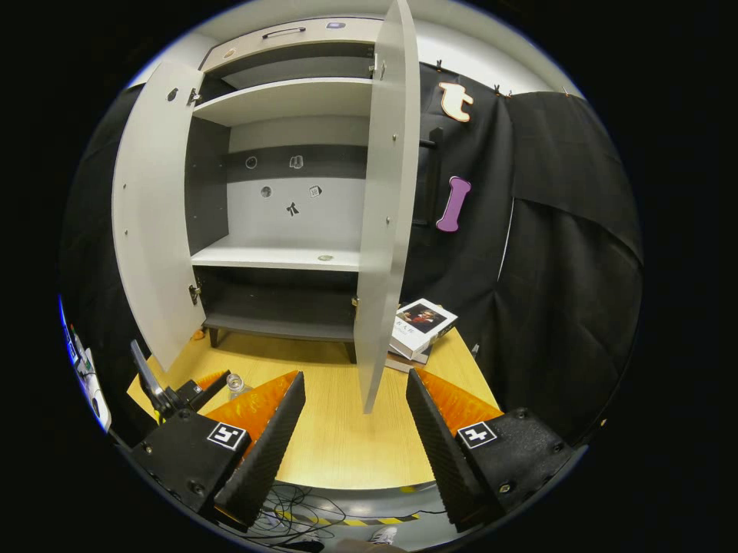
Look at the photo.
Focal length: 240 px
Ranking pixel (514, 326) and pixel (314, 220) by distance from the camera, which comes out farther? Pixel (514, 326).
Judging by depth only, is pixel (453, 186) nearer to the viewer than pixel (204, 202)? No.
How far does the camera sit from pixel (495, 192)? About 999 millimeters.
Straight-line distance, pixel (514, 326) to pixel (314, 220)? About 1145 millimeters.
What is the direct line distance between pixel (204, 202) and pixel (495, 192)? About 1266 millimeters.
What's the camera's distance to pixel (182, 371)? About 491 millimeters.
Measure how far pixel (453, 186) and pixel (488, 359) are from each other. About 1128 millimeters.
